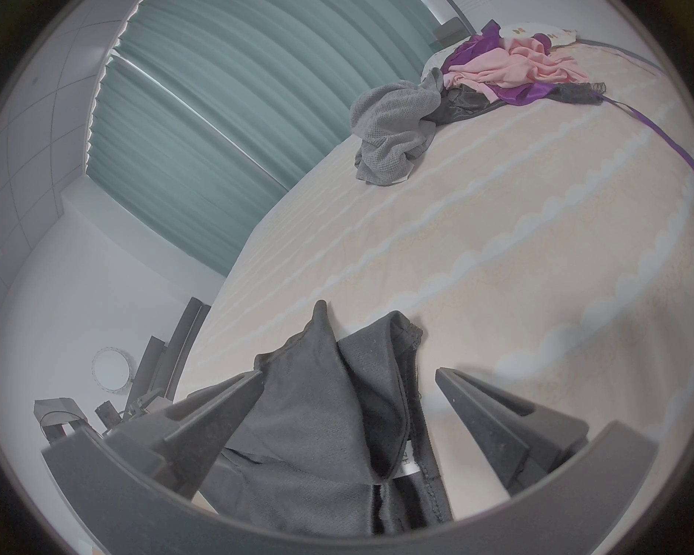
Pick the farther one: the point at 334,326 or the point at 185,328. the point at 185,328
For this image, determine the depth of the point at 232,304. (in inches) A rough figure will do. around 23 inches
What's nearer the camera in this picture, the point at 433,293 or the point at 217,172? the point at 433,293
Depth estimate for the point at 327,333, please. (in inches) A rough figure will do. around 7 inches
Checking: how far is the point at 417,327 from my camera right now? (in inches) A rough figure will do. around 5 inches
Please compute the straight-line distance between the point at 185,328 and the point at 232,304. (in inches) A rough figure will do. around 74 inches
